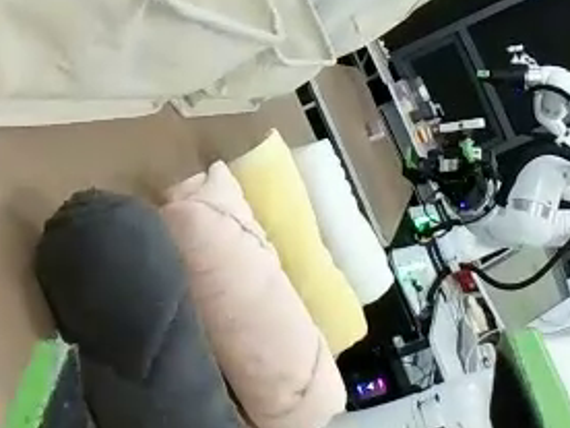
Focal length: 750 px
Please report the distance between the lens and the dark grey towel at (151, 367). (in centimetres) 37.3 cm.
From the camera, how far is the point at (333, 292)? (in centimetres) 70.3 cm.
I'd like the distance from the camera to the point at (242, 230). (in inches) 21.5 in.
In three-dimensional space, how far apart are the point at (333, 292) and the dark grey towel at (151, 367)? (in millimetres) 349 mm.
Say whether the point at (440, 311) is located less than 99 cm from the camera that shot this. No.
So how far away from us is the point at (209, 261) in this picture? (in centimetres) 53.5 cm.
